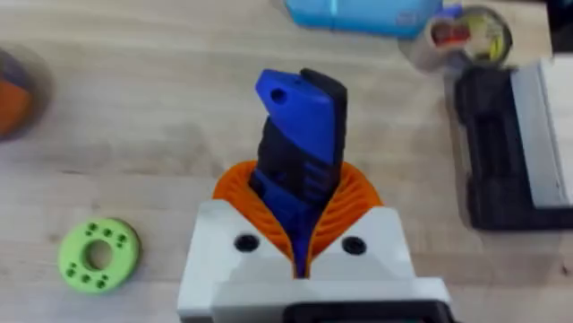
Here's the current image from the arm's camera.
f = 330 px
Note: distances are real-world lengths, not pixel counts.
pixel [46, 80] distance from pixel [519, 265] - 73.6 centimeters.
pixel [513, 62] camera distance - 55.3 centimeters.
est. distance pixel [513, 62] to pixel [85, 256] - 71.1 centimeters.
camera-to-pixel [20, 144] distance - 43.8 centimeters.
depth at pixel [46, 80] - 45.8 centimeters.
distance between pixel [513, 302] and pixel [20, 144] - 72.4 centimeters.
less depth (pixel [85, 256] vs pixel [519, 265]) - Pixel [85, 256].
